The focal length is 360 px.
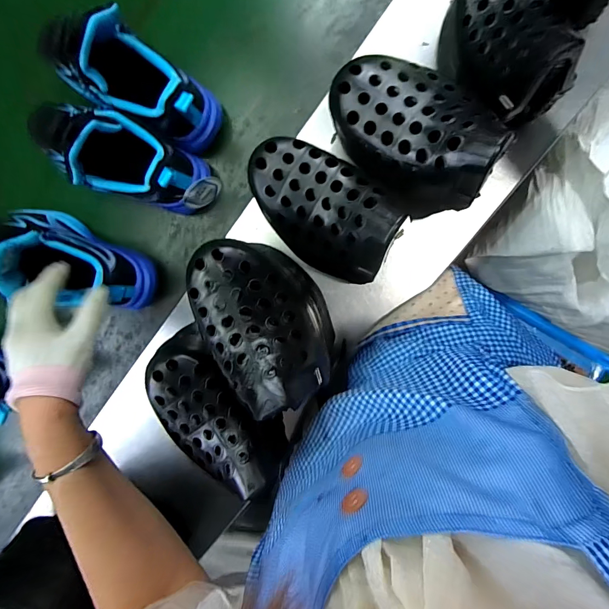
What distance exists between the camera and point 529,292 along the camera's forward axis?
52.6 centimetres

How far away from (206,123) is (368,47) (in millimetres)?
203

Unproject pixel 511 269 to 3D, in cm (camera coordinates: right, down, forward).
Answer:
(30.7, -5.2, 52.8)

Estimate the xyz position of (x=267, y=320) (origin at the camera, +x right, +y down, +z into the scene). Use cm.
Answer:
(-2.9, 1.2, 27.9)

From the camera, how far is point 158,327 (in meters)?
0.477

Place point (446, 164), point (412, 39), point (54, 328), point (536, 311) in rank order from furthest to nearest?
1. point (536, 311)
2. point (412, 39)
3. point (54, 328)
4. point (446, 164)

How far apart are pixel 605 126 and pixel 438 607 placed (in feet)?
1.861

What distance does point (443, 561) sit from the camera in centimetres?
15.1

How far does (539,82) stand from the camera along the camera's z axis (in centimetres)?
30.4

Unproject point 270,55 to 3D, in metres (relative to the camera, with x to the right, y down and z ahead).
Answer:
(-0.042, -0.304, 0.433)

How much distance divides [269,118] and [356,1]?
6.42 inches

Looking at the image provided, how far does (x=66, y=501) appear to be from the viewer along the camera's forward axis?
29.9 centimetres

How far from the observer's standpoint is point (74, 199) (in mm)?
480

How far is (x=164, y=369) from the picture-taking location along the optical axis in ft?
0.993

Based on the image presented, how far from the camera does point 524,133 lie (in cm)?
40.7

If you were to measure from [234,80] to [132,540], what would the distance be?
510 millimetres

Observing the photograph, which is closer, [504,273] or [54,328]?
[54,328]

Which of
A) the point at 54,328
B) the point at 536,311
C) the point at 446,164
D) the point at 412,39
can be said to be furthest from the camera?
the point at 536,311

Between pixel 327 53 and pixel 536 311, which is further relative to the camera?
pixel 536 311

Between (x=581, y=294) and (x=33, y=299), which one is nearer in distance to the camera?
(x=33, y=299)

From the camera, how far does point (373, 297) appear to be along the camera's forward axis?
435mm

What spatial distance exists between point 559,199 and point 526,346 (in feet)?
0.774

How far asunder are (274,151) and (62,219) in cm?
33.1
